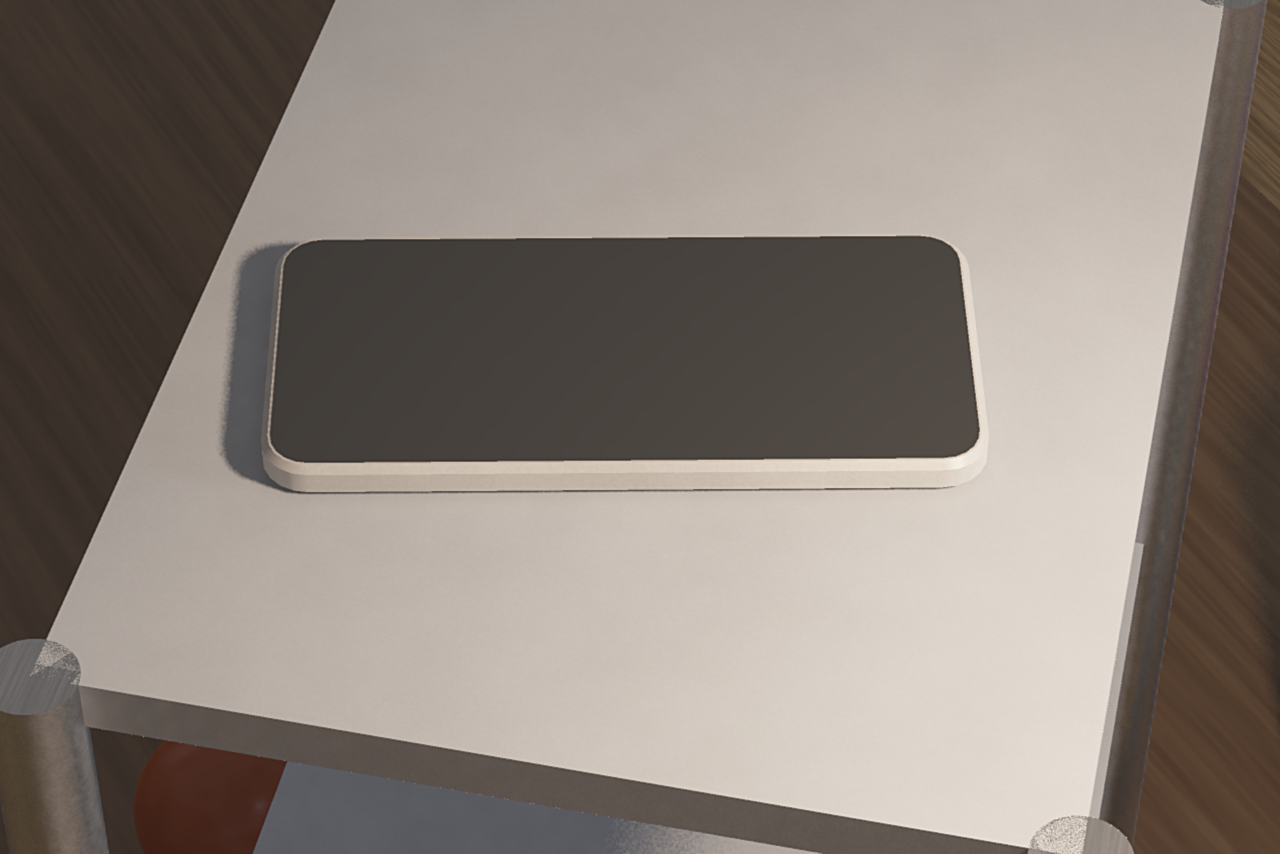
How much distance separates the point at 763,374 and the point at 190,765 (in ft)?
1.363

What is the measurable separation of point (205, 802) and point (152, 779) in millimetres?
22

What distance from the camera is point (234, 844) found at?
1.125 m

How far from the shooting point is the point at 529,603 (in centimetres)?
73.1

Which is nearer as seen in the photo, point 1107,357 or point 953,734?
point 953,734

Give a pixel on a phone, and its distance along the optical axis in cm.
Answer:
(623, 364), 76.9 cm

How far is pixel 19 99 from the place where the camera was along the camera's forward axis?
1449 mm

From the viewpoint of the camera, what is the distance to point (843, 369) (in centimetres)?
76.8

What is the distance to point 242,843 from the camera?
1126 mm

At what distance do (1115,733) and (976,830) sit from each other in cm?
37.6

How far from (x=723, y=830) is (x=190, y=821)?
452 mm

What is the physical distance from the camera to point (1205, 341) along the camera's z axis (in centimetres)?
95.1

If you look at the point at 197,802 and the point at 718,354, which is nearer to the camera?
the point at 718,354

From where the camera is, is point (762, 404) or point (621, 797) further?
point (762, 404)

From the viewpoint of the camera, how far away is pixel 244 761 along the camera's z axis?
3.710ft

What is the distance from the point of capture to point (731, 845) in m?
0.924

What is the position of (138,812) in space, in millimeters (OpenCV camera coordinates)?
(-158, 121, 1138)

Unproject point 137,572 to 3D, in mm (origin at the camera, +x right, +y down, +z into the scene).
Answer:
(-102, 30, 736)
